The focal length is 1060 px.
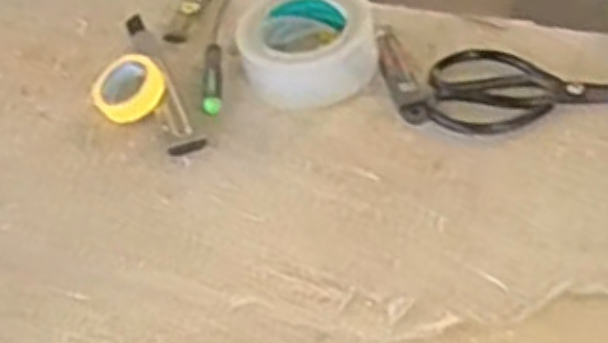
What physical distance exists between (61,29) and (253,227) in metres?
0.33

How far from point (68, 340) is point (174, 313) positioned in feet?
0.24

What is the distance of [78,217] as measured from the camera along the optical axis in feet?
2.65

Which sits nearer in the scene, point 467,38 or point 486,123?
point 486,123

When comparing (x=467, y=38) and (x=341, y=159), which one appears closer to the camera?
(x=341, y=159)

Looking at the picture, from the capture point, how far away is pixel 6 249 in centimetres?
78.9

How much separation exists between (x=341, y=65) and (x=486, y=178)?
0.15 metres

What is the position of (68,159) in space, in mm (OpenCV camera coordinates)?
(-188, -10, 858)

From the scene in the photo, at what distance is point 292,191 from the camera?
801mm

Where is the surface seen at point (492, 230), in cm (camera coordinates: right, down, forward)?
(13.6, 4.3, 75.6)

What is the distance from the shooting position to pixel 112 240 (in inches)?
30.92

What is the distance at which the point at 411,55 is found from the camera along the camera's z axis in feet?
2.94

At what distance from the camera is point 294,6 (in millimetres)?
944

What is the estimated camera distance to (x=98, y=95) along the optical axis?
88.4cm

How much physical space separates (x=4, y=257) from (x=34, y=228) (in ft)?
0.10

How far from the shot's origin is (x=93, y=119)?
88.9 cm

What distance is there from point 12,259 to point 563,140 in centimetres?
42.5

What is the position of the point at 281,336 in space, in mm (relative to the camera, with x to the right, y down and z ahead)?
(-15, 110, 709)

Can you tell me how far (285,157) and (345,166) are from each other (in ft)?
0.16

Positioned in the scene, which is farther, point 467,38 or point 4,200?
point 467,38

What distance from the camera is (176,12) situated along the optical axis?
984 millimetres
